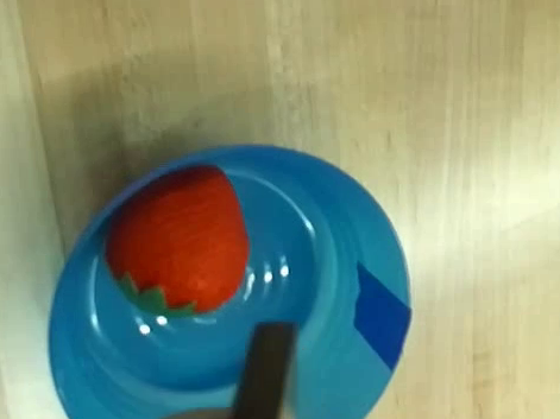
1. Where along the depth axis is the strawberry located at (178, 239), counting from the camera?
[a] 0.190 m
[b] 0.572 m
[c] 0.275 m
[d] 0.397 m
c
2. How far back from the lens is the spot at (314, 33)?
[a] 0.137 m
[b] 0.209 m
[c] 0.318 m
c
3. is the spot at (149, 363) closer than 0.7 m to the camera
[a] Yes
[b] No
a
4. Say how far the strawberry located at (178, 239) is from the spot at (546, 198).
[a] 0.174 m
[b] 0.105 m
a
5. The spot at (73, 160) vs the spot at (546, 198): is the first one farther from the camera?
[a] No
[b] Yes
a
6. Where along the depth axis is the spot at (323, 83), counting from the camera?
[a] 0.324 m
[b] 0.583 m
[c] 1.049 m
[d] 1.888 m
a
